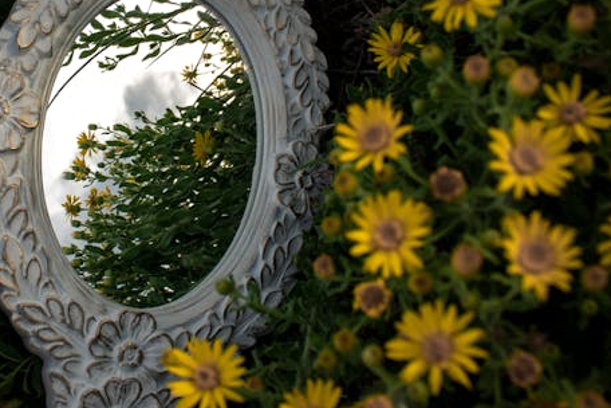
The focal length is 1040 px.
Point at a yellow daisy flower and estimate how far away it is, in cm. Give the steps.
Location: (436, 345)
Edges: (385, 344), (485, 353)
Apparent size = sqrt((485 - 385)^2 + (353 - 344)^2) = 100 px
Real size: about 2.8 cm
Depth = focal length * real size / apparent size = 1040 * 2.8 / 100 = 29.1 cm
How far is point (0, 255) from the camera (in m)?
0.388
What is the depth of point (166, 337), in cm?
40.4
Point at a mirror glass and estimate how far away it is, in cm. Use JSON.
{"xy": [149, 146], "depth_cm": 43.5}
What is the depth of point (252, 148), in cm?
44.3
